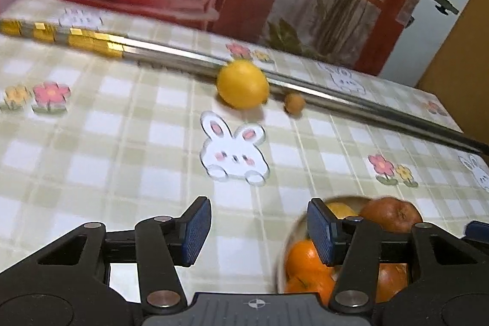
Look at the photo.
Suppose a sheet of paper hides the photo's right half. Would most of the small round brown fruit at (395, 214) be hidden?
A: yes
B: no
A: yes
Would the small round brown fruit at (395, 214) have to move rightward in the image to sit directly above or below the lemon at (241, 81)?
A: yes
B: no
B: no
Suppose the picture is drawn on a screen starting at its bottom row. Which shows up first, the small round brown fruit at (395, 214) or the lemon at (241, 81)?
A: the lemon
B: the small round brown fruit
B: the small round brown fruit
If you rotated this photo by 180 degrees, would the lemon at (241, 81) be the higher of the two, compared with the orange at (302, 259)?
A: no
B: yes
A: no
